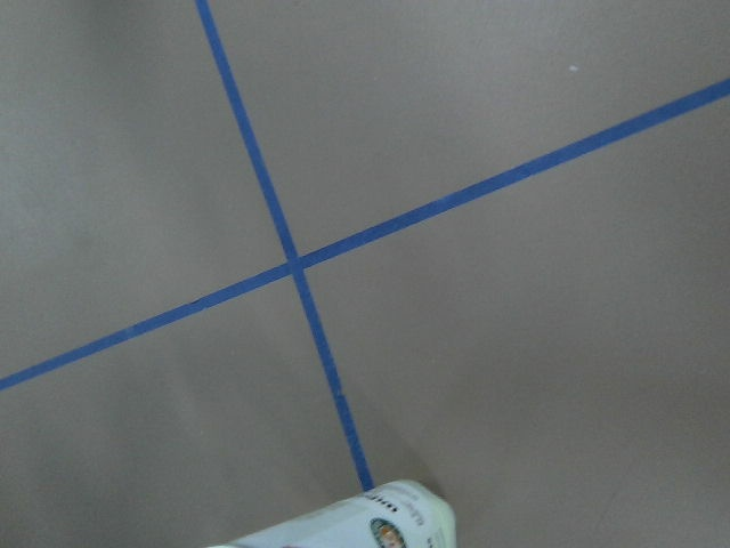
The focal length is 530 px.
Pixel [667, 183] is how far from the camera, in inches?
13
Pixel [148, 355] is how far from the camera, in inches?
17
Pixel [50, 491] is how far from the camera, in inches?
19
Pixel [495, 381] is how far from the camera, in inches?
15
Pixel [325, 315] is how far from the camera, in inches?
16
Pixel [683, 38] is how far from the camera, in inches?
13
